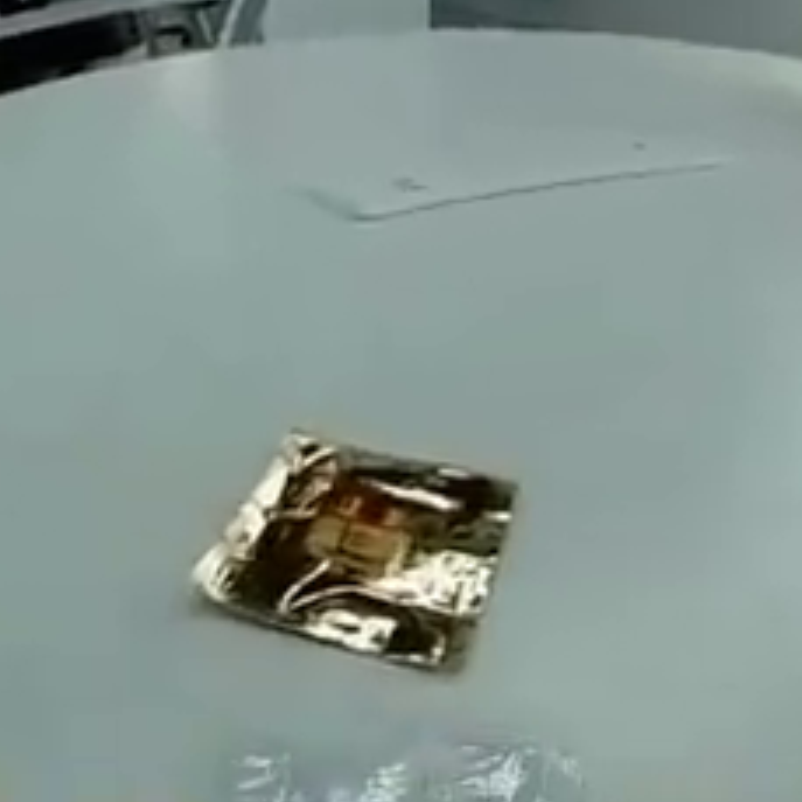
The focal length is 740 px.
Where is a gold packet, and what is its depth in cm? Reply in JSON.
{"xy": [362, 548], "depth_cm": 17.5}
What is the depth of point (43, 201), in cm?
36.6
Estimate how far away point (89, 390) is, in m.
0.226
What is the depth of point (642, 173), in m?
0.399
